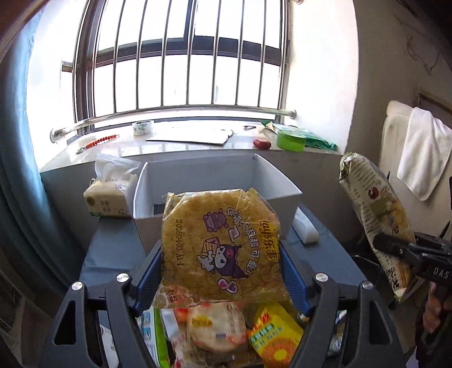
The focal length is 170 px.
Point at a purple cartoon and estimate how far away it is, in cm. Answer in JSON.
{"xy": [215, 220], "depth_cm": 10.5}
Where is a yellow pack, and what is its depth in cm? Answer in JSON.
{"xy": [275, 335], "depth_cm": 15.3}
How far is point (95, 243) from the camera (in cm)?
29.9
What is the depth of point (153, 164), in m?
0.379
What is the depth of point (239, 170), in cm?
46.8
